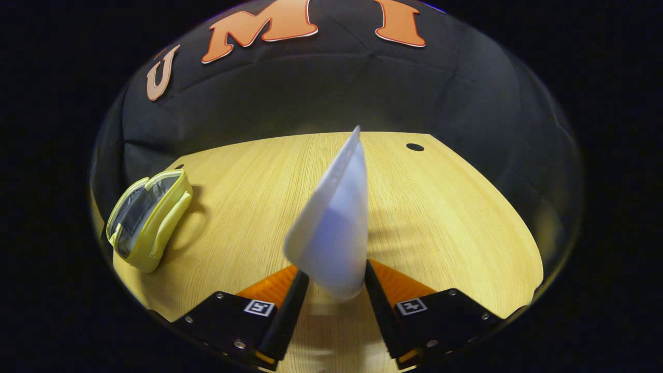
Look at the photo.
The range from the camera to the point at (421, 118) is 0.481 m.
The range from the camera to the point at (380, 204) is 0.267 m.
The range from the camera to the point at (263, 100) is 0.402 m.
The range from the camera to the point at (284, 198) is 0.293 m.
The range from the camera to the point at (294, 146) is 0.467 m.
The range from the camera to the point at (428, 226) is 0.223 m.
